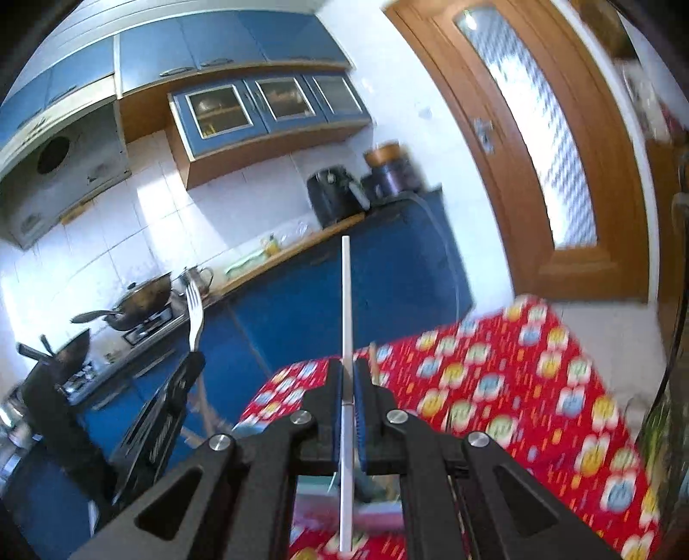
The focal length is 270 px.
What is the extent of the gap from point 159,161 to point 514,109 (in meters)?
1.72

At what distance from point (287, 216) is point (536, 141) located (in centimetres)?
133.8

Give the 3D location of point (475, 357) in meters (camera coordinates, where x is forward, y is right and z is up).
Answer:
(0.337, 0.185, -0.082)

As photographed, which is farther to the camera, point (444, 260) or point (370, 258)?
point (444, 260)

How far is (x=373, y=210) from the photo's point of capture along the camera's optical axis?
108.9 centimetres

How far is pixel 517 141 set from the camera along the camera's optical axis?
2.872 feet

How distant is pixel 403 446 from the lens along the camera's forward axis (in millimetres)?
68

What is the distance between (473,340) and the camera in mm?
372

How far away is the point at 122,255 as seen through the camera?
0.87m

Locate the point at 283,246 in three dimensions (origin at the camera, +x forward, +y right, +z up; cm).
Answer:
(116.0, -28.0, 23.9)

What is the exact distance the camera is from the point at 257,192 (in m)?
1.26

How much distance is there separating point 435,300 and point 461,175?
0.69 meters

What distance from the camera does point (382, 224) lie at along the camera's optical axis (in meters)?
1.08

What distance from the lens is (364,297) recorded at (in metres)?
1.02

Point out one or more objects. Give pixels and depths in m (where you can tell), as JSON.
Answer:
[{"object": "red-clothed worktop", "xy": [517, 379], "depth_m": 0.261}, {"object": "white chopstick", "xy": [347, 302]}]

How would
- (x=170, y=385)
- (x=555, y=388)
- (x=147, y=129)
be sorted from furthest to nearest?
(x=147, y=129), (x=555, y=388), (x=170, y=385)

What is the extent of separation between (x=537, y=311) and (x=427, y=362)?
0.671 ft

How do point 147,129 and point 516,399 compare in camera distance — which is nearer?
point 516,399
